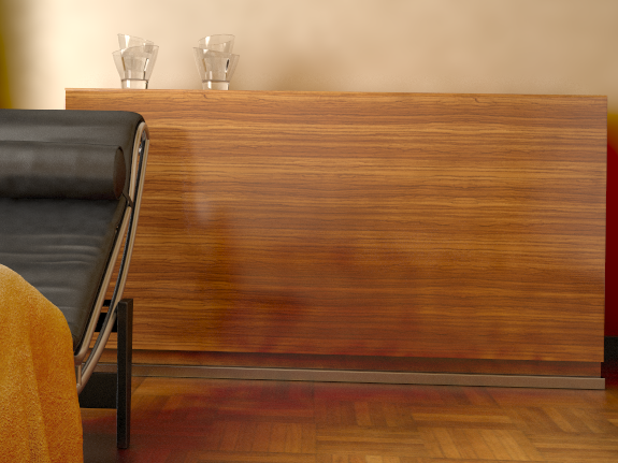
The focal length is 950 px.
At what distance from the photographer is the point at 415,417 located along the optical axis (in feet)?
8.46

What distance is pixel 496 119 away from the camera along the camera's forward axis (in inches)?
115

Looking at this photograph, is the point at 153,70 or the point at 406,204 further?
the point at 153,70

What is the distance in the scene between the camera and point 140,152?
101 inches

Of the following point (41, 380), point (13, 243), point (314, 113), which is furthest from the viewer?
point (314, 113)

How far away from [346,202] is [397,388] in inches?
22.9

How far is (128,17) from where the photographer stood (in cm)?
334

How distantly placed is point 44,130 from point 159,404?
0.82 m

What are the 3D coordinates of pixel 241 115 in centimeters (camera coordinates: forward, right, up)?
(292, -21, 36)

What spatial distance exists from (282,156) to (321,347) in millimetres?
602

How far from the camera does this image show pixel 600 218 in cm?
294

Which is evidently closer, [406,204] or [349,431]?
[349,431]

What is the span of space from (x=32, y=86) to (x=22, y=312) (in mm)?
2165

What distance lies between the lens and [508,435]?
2424mm

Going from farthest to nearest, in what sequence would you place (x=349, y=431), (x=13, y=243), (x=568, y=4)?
(x=568, y=4) > (x=349, y=431) > (x=13, y=243)

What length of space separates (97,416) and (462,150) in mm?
1329

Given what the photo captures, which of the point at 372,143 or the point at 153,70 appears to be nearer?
the point at 372,143

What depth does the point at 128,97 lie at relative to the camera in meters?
2.92

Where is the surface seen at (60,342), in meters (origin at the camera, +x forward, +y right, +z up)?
(1.57, -0.41, -0.18)

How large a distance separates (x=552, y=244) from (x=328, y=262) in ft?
2.25

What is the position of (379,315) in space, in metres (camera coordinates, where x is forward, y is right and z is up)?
(2.96, 0.22, -0.26)

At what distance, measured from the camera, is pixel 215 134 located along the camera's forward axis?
115 inches

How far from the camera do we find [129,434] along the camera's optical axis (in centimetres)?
224
